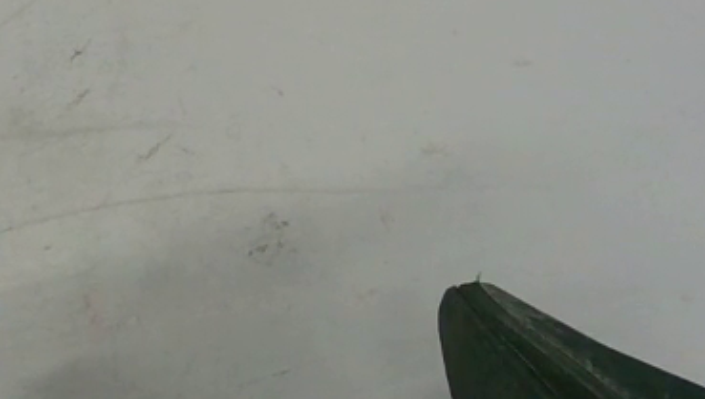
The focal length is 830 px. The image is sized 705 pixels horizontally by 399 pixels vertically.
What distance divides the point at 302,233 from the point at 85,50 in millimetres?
81

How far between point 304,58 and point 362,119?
25mm

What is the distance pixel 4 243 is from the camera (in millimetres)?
192

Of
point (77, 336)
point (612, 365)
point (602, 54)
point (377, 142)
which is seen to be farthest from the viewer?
point (602, 54)

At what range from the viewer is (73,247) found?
196 mm

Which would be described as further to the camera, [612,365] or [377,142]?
[377,142]

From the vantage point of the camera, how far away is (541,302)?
21.5 centimetres

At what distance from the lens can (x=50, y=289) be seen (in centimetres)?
19.0

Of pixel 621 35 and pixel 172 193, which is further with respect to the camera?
pixel 621 35

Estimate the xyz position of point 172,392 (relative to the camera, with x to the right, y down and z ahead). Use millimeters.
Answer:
(-41, 44, 184)

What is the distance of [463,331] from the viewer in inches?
5.73

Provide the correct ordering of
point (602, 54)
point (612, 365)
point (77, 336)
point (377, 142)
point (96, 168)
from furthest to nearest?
point (602, 54)
point (377, 142)
point (96, 168)
point (77, 336)
point (612, 365)

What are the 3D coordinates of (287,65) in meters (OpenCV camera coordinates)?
(-0.019, -0.038, 0.237)

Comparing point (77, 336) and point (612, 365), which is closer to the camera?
point (612, 365)

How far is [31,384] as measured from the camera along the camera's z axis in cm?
17.8

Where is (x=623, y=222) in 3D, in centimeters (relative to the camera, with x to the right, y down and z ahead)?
(7.1, 0.6, 23.3)

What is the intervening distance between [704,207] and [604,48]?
0.056 meters

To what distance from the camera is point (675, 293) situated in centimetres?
22.5

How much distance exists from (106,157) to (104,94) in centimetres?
2.1

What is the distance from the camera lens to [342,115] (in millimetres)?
232

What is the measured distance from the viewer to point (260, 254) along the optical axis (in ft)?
0.676

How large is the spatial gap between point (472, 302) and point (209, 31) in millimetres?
132

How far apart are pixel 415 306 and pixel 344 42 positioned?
0.272ft
